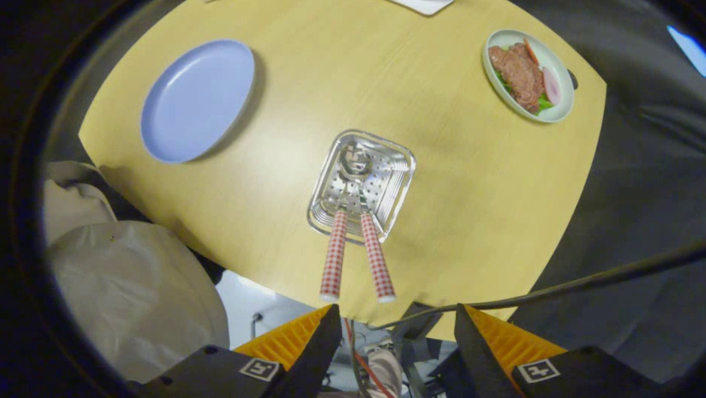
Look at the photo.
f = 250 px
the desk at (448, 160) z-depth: 30.6 centimetres.
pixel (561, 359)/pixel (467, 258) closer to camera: Pixel (561, 359).
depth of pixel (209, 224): 32.1 centimetres.
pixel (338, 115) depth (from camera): 30.0 centimetres.
